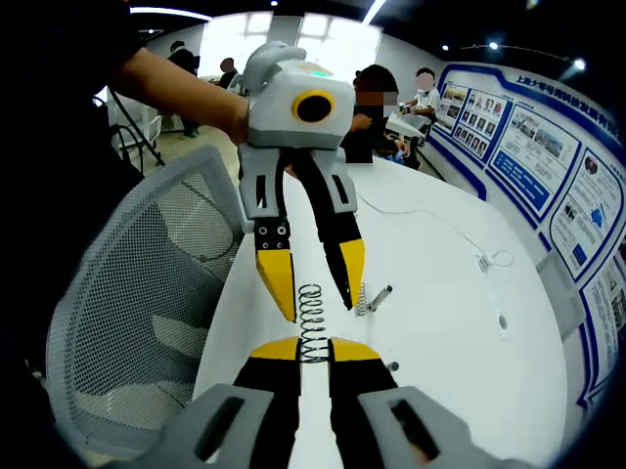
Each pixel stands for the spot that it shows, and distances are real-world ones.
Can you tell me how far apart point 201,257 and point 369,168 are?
0.59m

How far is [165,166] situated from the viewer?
211mm

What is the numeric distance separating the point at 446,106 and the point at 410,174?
383.3 centimetres

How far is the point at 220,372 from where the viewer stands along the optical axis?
0.624ft

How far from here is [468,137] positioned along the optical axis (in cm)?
230.5

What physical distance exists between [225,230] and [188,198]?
97 mm

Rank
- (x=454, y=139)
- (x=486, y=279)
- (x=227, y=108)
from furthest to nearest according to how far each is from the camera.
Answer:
(x=454, y=139) → (x=486, y=279) → (x=227, y=108)

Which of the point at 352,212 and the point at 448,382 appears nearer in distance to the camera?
the point at 352,212

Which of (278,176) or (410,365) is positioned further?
(410,365)

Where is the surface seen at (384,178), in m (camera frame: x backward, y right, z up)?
(-0.632, 0.225, 0.212)

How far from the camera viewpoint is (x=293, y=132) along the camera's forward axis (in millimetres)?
129

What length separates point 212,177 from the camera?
0.29 m

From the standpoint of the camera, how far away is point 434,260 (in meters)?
0.40

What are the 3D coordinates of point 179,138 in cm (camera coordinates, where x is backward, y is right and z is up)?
(-236.8, -211.7, 161.2)

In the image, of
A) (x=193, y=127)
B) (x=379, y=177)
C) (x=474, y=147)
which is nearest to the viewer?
(x=379, y=177)

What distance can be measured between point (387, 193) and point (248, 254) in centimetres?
42.4

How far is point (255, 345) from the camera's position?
0.742 feet

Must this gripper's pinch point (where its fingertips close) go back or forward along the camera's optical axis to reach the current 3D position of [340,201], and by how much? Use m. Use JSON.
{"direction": "forward", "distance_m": 0.021}

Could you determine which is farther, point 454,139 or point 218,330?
point 454,139

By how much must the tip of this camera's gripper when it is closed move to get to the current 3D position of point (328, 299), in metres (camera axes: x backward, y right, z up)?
(-0.169, 0.013, -0.022)

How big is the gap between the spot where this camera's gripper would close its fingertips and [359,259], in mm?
59

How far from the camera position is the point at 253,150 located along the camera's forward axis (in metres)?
0.14

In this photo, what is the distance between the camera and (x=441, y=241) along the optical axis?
0.46 metres

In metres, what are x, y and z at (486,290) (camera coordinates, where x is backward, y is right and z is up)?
(-0.373, 0.421, -0.120)

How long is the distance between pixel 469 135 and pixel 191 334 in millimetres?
3788

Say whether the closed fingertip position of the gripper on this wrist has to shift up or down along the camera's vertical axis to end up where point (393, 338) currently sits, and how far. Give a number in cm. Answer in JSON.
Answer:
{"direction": "down", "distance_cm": 8.0}

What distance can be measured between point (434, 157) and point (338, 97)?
4308 millimetres
